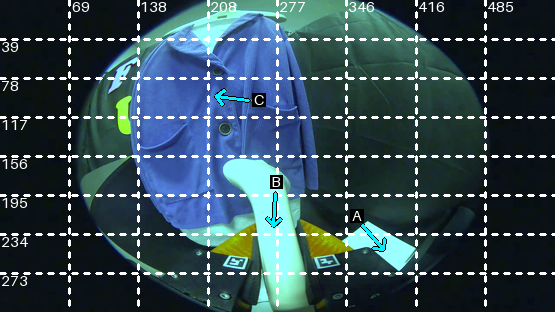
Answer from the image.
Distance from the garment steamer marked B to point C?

roughly 0.227 meters

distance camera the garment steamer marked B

roughly 0.105 meters

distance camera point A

roughly 0.308 meters

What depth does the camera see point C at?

roughly 0.193 meters

